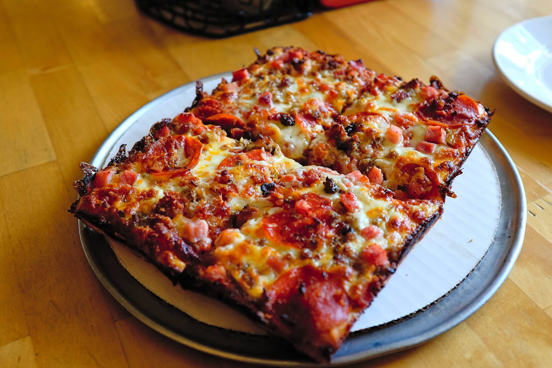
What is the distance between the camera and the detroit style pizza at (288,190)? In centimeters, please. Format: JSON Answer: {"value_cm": 47.0}
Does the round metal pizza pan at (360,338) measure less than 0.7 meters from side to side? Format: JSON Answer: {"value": true}
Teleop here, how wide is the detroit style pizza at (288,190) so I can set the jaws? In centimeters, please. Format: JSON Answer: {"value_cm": 23.4}
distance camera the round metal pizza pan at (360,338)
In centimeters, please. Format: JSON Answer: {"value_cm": 43.4}
